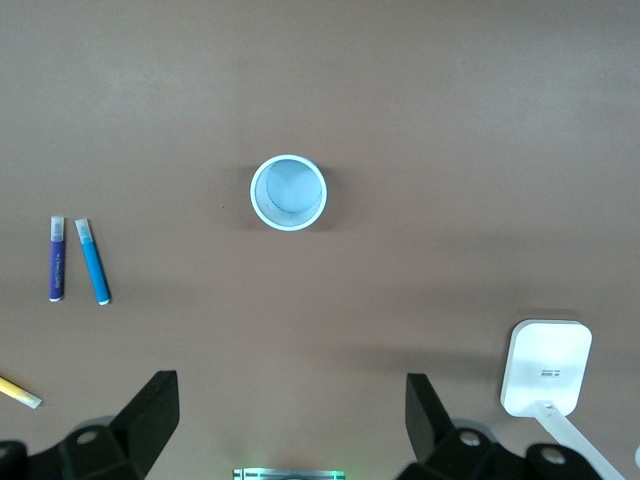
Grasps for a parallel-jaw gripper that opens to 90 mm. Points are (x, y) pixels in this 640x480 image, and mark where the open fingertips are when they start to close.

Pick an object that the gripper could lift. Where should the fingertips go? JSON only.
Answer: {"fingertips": [[252, 208], [323, 216]]}

